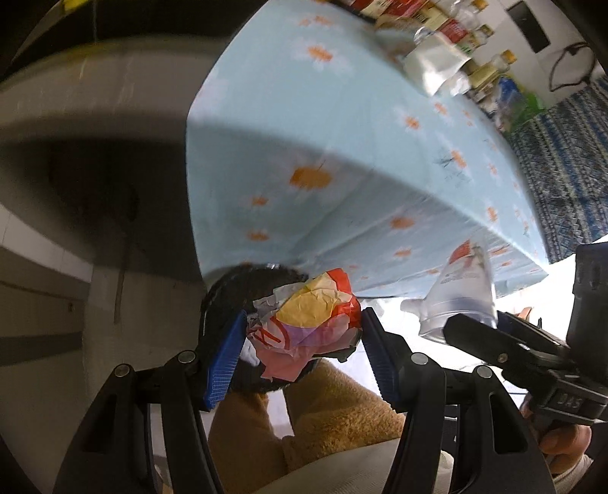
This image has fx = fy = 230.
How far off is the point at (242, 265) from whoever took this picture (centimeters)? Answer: ~41.0 centimeters
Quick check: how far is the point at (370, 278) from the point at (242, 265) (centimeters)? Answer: ~24.0 centimeters
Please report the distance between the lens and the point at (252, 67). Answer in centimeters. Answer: ~11.5 centimeters
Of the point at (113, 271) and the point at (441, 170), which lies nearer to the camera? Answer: the point at (441, 170)
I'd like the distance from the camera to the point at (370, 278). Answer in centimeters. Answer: ~43.6 centimeters
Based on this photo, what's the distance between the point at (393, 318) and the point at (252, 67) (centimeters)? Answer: ~127.8 centimeters
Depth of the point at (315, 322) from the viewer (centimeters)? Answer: ~9.8 centimeters
